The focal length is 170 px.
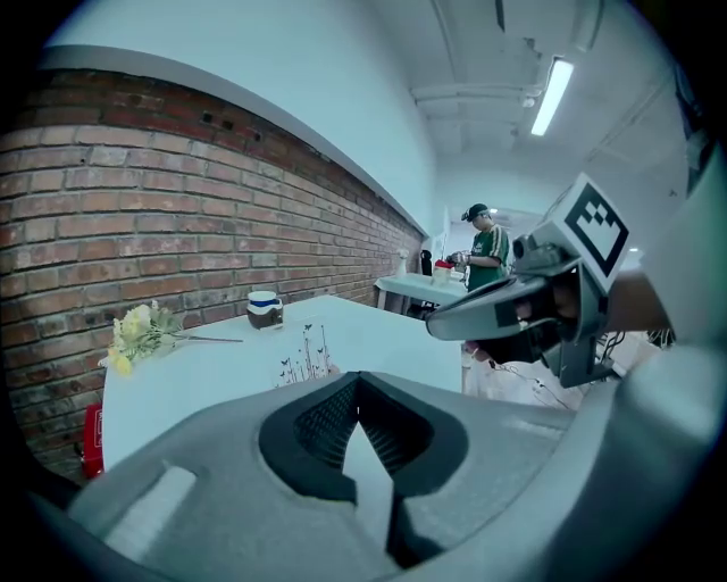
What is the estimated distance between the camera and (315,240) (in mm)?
818

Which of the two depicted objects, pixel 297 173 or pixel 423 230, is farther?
pixel 423 230

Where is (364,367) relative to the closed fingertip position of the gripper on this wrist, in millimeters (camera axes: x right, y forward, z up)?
(-4, 218, -106)

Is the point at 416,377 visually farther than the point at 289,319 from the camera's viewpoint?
No

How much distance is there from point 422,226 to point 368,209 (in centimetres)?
132.7

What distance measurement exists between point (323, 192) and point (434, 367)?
0.868 meters

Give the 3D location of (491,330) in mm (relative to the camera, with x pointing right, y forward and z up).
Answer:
(87, 98, -28)

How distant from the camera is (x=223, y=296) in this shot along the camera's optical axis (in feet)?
1.604

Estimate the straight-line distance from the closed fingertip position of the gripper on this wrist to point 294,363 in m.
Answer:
0.121

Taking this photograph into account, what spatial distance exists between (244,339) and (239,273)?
0.960 ft

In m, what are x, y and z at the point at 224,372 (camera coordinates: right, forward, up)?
(-0.244, 0.239, -0.149)

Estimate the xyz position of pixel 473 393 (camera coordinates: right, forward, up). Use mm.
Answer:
(917, 1143, -870)

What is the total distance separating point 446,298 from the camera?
4.277 ft

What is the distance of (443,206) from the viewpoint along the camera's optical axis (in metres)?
2.741

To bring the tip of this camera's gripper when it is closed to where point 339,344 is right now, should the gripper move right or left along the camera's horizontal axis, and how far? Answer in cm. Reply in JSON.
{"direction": "left", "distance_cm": 6.4}

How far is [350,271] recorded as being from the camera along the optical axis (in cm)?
115.2

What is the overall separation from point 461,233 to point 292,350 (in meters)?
4.342

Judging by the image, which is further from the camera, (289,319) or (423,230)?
(423,230)

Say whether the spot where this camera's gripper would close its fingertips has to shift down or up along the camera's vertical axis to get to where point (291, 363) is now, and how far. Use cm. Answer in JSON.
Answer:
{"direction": "down", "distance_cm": 3.4}

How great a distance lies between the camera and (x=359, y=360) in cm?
35.0

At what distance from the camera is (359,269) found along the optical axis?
1.252 metres

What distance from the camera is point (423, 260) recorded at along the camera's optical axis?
2724mm

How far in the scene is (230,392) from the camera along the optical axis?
20.3 centimetres

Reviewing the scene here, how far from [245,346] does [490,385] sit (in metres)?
1.842

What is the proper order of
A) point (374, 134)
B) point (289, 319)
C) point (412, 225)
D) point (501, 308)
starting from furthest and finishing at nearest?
point (412, 225), point (374, 134), point (289, 319), point (501, 308)

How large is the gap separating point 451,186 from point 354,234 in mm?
2631

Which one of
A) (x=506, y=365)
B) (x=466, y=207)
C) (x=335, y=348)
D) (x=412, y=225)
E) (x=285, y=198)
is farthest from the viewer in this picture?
(x=466, y=207)
